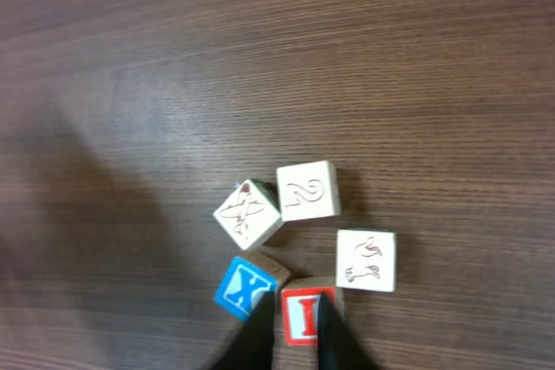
Planning a pinch grasp on the animal cube at [309, 196]: how wide is it? In inches, please. Answer: 1.2
how far away is the airplane cube at [248, 215] from the camera in this shot
In inches, please. Answer: 7.4
